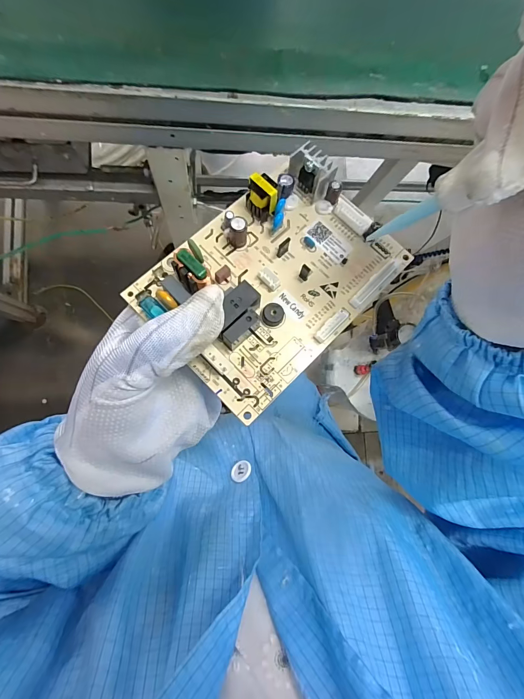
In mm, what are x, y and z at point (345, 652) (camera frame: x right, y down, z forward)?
(40, 146, 160)

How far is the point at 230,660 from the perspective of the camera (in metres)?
0.169

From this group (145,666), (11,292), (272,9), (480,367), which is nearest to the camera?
(480,367)

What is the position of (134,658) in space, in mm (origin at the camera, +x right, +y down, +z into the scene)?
(-65, 158, 169)

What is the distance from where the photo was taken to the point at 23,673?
0.156 metres

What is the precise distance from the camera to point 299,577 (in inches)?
8.16

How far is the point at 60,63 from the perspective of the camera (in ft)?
0.853

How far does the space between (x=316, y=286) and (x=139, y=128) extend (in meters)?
0.255

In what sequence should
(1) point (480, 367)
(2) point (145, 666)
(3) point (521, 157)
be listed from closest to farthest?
1. (3) point (521, 157)
2. (1) point (480, 367)
3. (2) point (145, 666)

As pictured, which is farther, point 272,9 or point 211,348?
point 272,9

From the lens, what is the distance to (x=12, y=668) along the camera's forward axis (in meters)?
0.156

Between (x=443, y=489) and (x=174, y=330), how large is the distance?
0.194 m

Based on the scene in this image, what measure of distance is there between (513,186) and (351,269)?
0.333ft

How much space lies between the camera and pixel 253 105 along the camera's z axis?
0.937 feet

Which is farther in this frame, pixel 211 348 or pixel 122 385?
pixel 211 348

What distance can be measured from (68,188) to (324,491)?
17.30 inches

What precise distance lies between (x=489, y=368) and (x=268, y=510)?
188mm

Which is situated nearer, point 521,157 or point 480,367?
point 521,157

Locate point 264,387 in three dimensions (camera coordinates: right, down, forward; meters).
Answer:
(0.002, 0.020, 0.175)

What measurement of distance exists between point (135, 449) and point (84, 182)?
0.379 meters

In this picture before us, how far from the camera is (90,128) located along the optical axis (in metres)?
0.313

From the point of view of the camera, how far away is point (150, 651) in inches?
6.89

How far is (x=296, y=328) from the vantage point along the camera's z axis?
184mm
